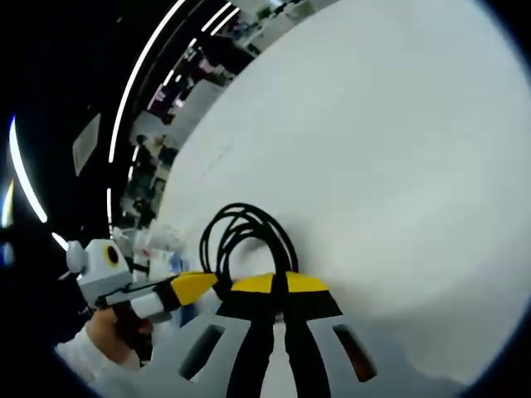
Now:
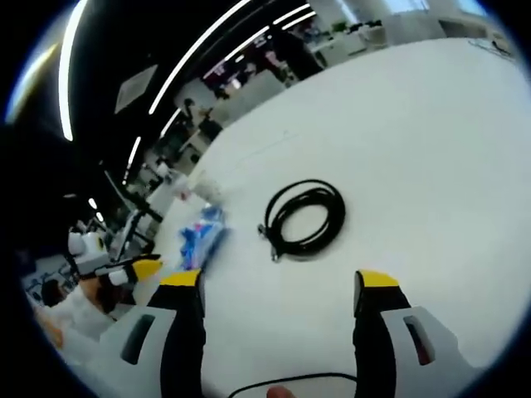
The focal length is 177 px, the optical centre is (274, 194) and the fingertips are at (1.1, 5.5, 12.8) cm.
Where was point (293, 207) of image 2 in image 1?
[230, 248]
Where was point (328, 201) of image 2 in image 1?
[262, 232]
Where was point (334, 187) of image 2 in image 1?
[262, 210]
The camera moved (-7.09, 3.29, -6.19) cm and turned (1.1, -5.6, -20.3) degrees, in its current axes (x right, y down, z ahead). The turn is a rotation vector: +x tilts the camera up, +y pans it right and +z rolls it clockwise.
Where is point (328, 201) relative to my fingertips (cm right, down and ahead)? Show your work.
In image 1: (262, 232)
Lens distortion: small
Without the rotation = (262, 232) rotated by (-1.1, 5.6, 20.3) degrees = (266, 232)
Parallax in x = 266 - 328 = -62 px
Pixels from centre = 266 - 274 = -8 px
Depth = (focal length * move right - pixels from centre * move ahead) / parallax = (177 * (-7.09) - (-8) * (-6.19)) / (-62) = (-1254.93 - 49.52) / (-62) = -1304.45 / (-62) = 21.0 cm
Right of the camera ≈ 6.7 cm
Down from the camera ≈ 1.0 cm
Offset = (right, down, depth) - fingertips = (6.7, 1.0, 21.0) - (1.1, 5.5, 12.8) = (5.6, -4.5, 8.2) cm
Between the fingers? no
